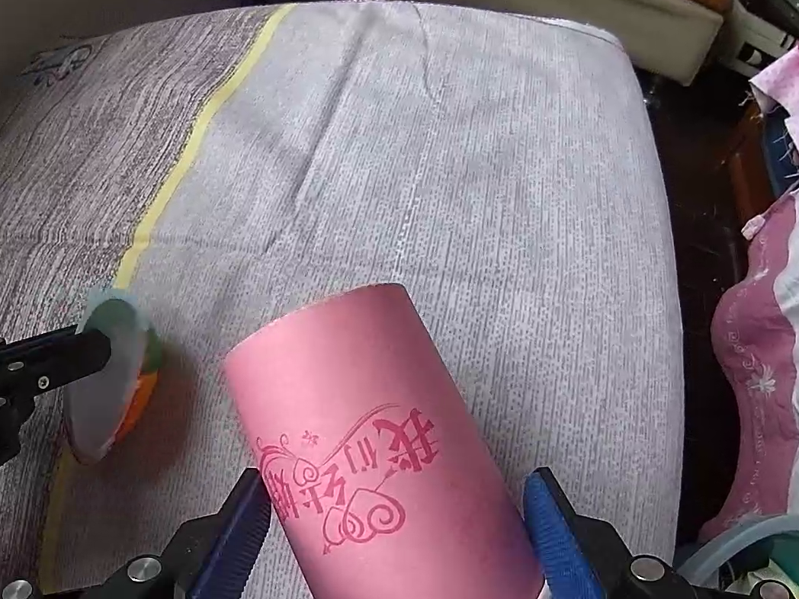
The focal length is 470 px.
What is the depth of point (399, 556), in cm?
8.9
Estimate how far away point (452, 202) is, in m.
0.205
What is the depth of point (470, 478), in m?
0.098
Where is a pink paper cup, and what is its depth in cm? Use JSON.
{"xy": [403, 526], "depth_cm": 9.0}
